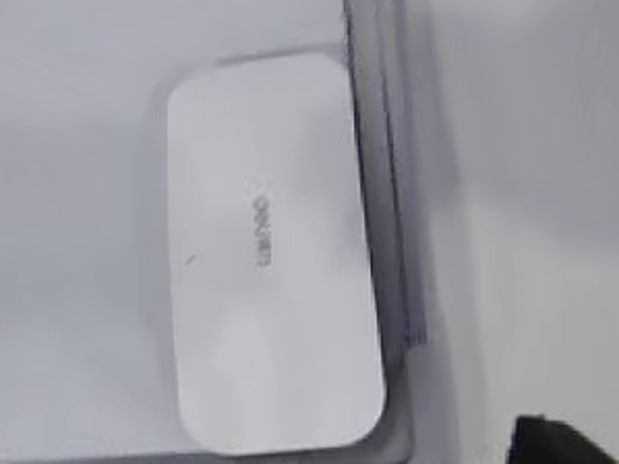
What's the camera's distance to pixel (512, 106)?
36.4 cm
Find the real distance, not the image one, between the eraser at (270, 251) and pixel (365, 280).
3.0 cm
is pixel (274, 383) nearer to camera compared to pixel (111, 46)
Yes
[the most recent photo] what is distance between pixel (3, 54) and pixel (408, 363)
20.7 cm
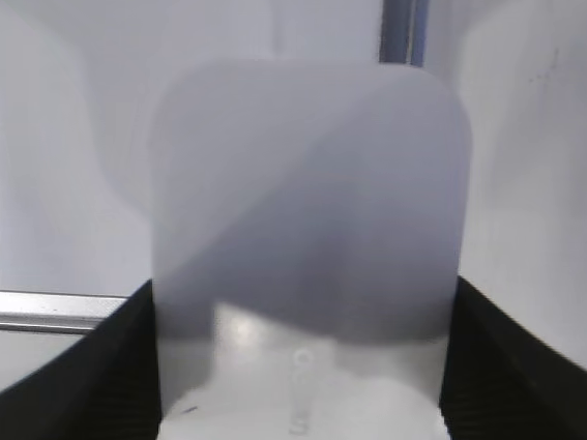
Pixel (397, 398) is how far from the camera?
10.8 cm
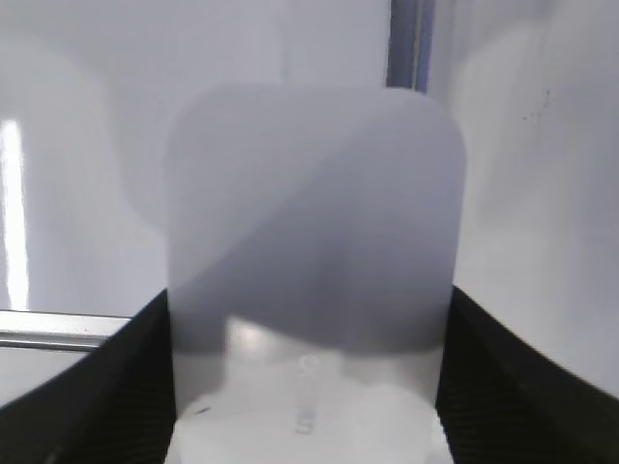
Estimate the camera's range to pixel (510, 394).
7.4 cm
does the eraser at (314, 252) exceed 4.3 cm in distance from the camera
Yes
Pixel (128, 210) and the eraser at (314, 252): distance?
16.3 cm
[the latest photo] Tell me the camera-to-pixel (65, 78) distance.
22.3 cm
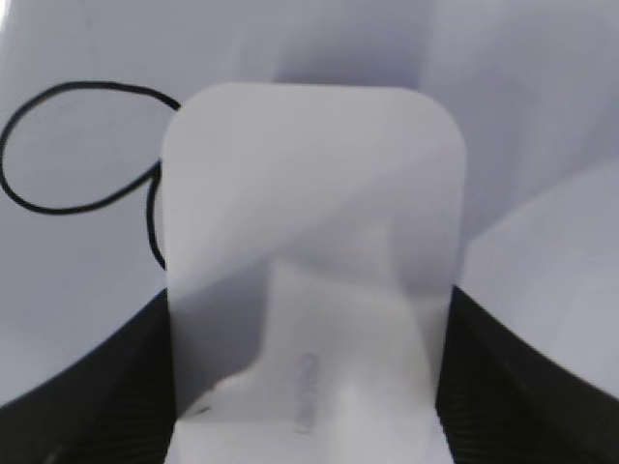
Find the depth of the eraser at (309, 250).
9.6 cm
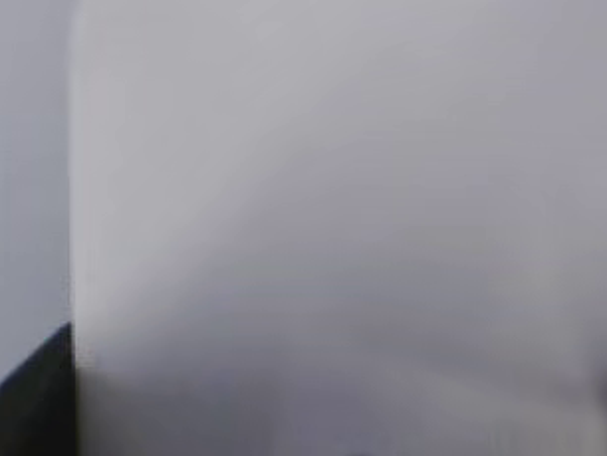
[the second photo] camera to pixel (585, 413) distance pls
6.7 cm
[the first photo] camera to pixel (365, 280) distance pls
30.0 cm
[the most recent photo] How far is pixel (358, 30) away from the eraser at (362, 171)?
1.4 cm
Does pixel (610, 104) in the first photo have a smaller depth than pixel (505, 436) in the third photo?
No
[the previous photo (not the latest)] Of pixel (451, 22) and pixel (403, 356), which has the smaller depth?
Pixel (403, 356)
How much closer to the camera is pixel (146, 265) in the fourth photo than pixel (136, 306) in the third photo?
8.8 cm
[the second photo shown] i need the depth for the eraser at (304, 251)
9.7 cm
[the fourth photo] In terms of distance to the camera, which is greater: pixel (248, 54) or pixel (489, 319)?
Pixel (248, 54)
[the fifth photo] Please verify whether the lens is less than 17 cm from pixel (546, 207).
Yes
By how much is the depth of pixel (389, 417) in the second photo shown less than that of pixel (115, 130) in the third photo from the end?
11.6 cm
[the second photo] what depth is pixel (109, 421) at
8.0 cm
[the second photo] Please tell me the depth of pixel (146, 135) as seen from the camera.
22.5 cm
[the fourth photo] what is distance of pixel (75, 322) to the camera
16.0 cm
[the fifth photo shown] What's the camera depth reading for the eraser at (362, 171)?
9.5 cm
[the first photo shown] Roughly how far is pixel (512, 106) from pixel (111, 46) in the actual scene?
15.4 cm
